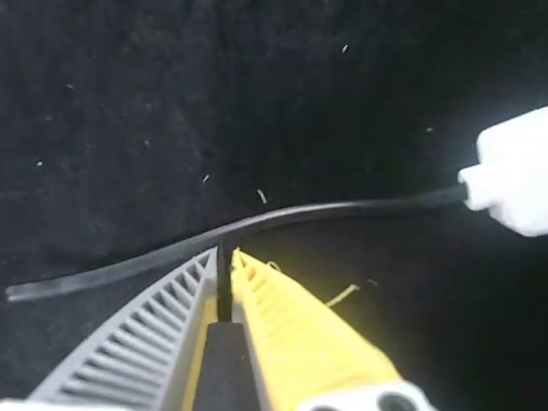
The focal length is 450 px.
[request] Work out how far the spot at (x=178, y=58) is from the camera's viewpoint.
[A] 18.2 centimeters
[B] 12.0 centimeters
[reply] [B] 12.0 centimeters
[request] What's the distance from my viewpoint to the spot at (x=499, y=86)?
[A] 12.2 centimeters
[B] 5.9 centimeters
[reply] [A] 12.2 centimeters
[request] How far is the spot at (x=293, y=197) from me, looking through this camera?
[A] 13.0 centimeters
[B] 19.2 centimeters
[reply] [A] 13.0 centimeters
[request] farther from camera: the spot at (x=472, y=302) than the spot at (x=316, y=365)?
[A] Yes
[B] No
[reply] [A] Yes
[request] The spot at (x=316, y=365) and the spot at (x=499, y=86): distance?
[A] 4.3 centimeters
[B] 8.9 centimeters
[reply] [B] 8.9 centimeters
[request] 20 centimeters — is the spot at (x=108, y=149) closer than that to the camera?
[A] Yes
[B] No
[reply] [A] Yes
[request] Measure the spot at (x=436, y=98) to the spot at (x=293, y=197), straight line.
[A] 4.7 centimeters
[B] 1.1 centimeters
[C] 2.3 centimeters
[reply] [A] 4.7 centimeters
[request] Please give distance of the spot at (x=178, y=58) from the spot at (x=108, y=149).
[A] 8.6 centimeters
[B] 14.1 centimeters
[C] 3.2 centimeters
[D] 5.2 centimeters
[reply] [C] 3.2 centimeters
